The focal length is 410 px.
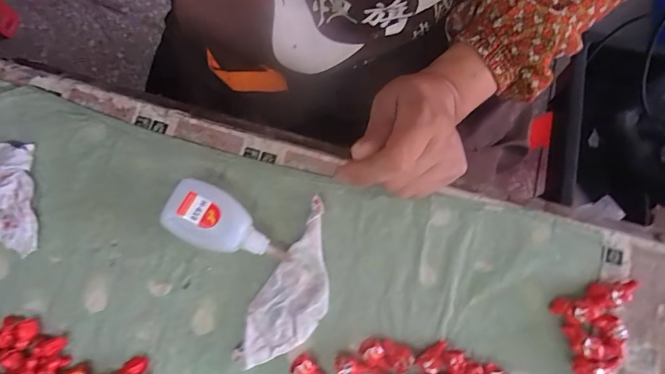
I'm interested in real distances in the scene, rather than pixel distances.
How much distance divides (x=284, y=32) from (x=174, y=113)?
119 millimetres

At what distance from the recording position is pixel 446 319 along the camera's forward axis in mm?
313

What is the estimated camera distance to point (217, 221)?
30.2 centimetres

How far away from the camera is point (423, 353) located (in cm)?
30.2

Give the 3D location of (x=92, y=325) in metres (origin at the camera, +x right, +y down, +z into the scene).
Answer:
(-0.182, 0.105, 0.312)

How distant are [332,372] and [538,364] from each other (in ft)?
0.498

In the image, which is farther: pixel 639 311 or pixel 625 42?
pixel 625 42

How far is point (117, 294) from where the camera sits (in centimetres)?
31.6

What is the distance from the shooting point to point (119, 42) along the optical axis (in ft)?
3.989

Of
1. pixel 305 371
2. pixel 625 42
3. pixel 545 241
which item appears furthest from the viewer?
pixel 625 42

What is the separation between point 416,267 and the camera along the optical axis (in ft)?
1.056

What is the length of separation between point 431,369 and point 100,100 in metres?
0.341

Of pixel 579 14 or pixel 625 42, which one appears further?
pixel 625 42

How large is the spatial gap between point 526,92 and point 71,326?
42.3 cm

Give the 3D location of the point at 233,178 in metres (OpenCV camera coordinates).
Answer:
(-0.080, -0.007, 0.335)

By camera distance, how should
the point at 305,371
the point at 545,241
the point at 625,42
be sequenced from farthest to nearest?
the point at 625,42 → the point at 545,241 → the point at 305,371

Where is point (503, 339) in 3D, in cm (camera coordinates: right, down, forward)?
(12.9, 11.5, 31.1)

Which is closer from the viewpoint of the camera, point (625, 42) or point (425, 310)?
point (425, 310)

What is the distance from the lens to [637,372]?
1.003 feet

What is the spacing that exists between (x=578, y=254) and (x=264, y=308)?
0.245 meters

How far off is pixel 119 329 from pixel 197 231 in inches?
3.86

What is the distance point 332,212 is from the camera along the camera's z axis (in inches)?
12.98

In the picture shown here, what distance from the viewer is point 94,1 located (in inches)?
48.89
